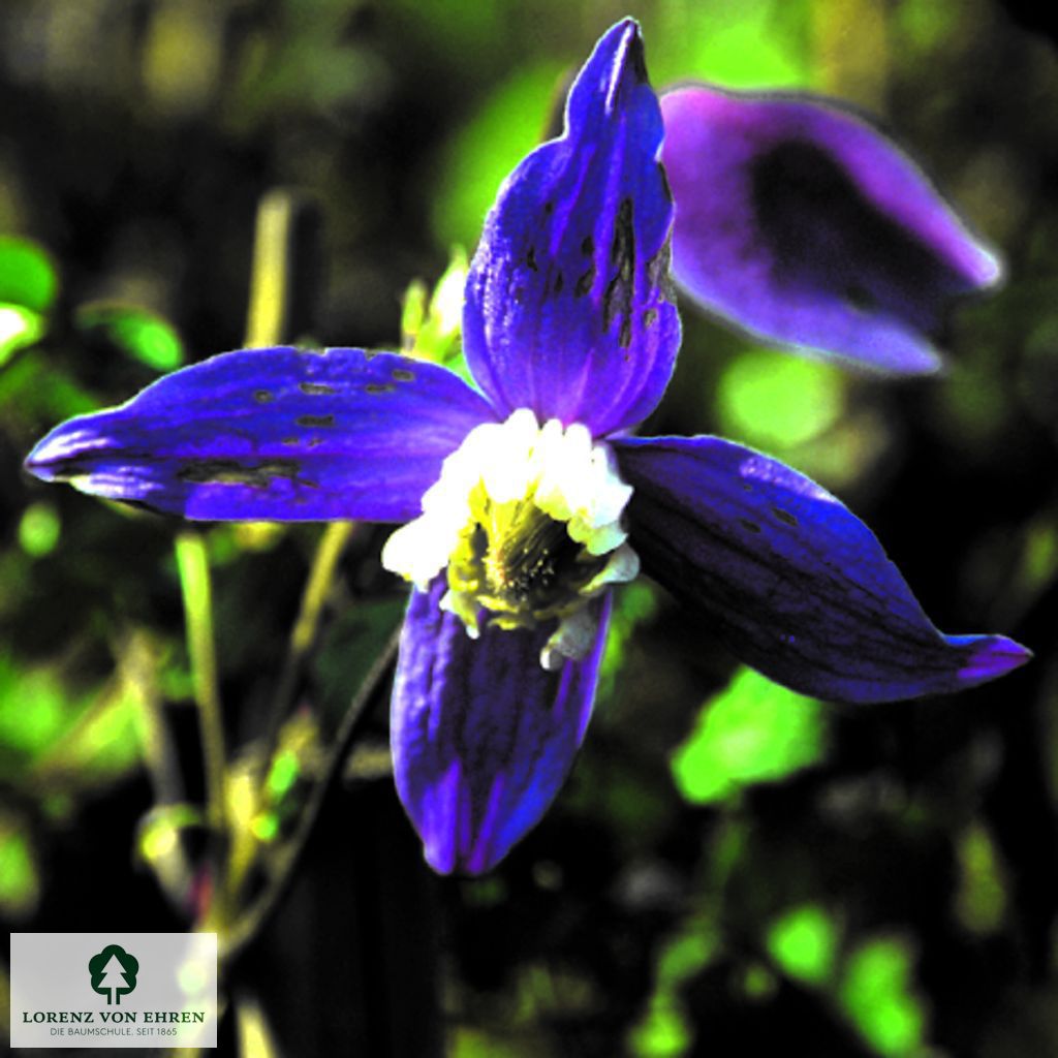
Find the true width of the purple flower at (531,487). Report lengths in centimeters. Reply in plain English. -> The span of the purple flower at (531,487) from edge to edge is 7 cm.
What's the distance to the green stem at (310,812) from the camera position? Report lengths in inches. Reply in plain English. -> Measured from the camera, the green stem at (310,812) is 7 in away.
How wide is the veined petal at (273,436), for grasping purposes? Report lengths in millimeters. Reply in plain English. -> A grasp on the veined petal at (273,436) requires a jaw opening of about 12 mm.
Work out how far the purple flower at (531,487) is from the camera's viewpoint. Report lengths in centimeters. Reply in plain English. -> Along the camera's viewing axis, the purple flower at (531,487) is 15 cm out.
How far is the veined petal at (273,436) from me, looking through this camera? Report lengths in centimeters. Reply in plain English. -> The camera sees the veined petal at (273,436) at a depth of 15 cm.
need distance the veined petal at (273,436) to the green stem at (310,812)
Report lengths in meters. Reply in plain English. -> From the veined petal at (273,436) to the green stem at (310,812) it is 0.04 m.
